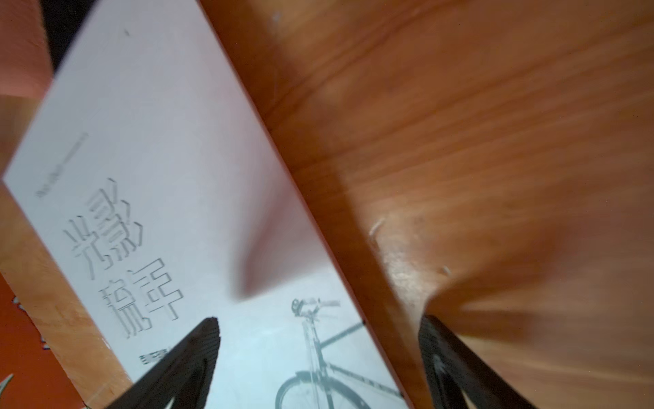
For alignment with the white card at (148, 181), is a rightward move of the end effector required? nope
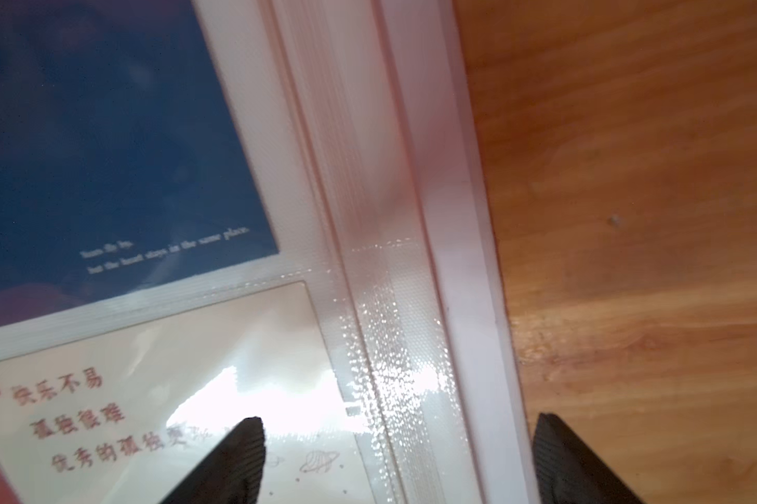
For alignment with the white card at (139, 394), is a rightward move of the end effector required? nope
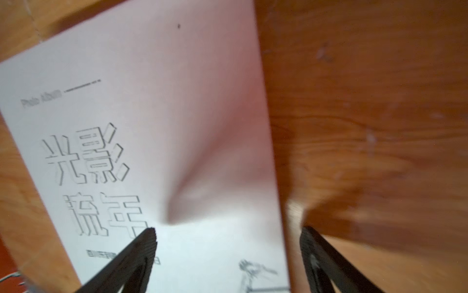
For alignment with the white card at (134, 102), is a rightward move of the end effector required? nope
